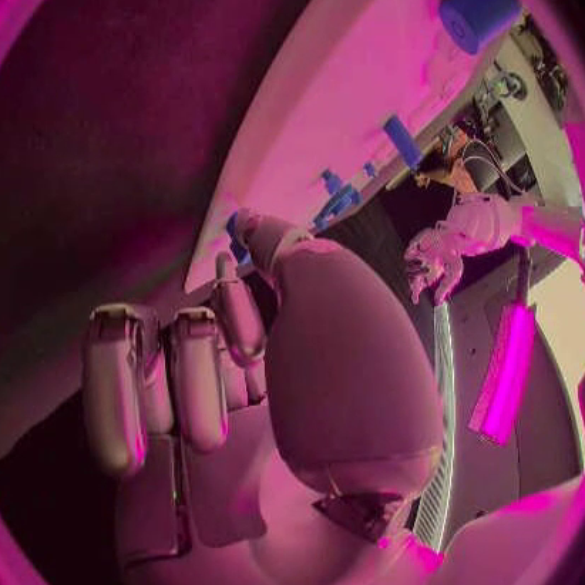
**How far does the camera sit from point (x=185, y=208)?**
0.096 metres

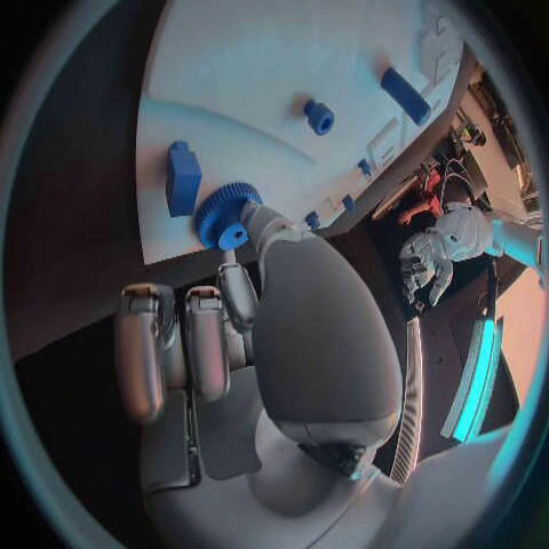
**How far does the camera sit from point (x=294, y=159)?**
0.116 metres

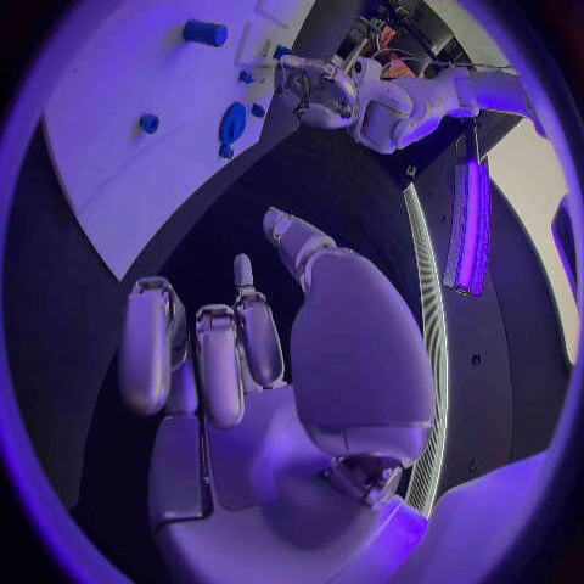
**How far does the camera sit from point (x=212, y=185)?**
0.294 metres

